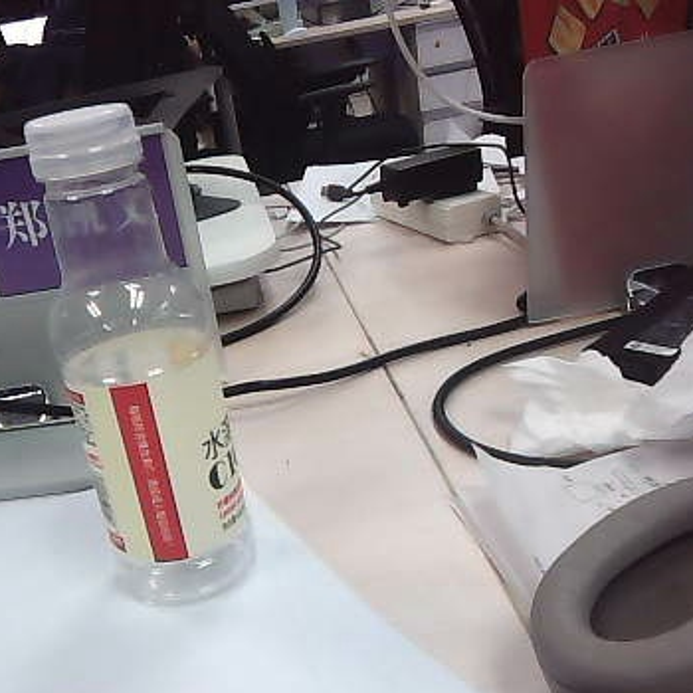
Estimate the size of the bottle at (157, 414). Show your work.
Physical size ≈ 20.0 cm
Edge pixels: (69, 111), (209, 592)
Size in the image = sqrt((209 - 69)^2 + (592 - 111)^2) = 501 px
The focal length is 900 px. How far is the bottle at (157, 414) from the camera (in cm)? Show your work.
Distance from the camera = focal length * physical size / size in the image = 900 * 20.0 / 501 = 35.9 cm
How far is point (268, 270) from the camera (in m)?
0.694
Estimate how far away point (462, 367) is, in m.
0.553
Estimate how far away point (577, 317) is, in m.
0.607
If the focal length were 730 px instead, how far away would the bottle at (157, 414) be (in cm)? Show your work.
Distance from the camera = focal length * physical size / size in the image = 730 * 20.0 / 501 = 29.1 cm
